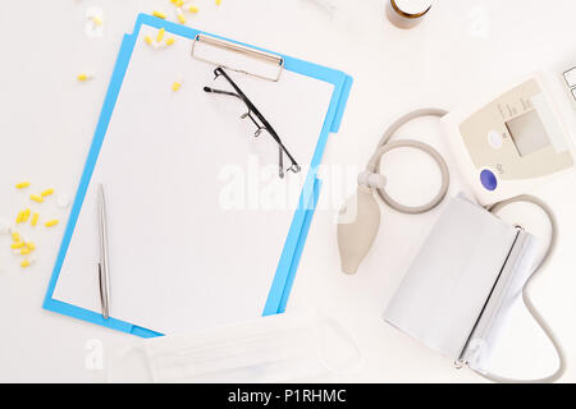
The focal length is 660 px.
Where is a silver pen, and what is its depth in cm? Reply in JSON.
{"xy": [104, 256], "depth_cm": 67.6}
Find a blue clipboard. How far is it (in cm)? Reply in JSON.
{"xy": [298, 216], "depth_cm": 67.5}
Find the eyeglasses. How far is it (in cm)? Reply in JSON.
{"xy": [256, 122], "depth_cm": 67.8}
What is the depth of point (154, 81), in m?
0.69
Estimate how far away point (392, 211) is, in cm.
67.2
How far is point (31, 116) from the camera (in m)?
0.70
